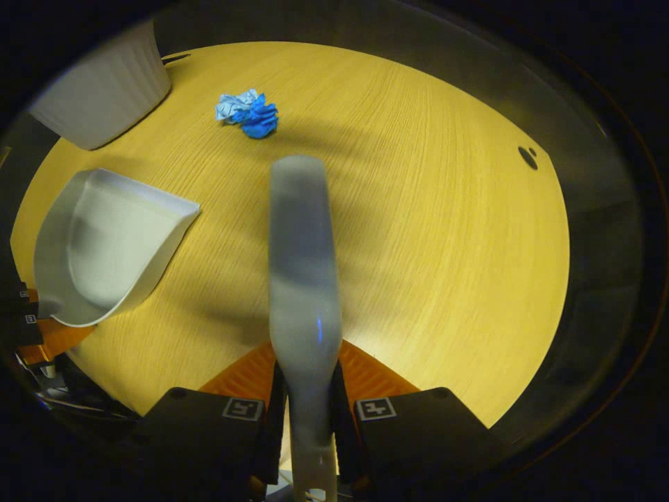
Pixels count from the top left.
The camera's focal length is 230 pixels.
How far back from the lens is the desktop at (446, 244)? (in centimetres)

18.3 cm

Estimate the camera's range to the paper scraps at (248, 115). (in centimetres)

15.9 cm

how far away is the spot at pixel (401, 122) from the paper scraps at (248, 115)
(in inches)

6.4 in

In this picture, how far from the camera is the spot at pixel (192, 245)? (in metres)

0.153 m

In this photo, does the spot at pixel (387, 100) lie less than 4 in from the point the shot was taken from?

no

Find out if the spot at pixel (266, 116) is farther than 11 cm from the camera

yes

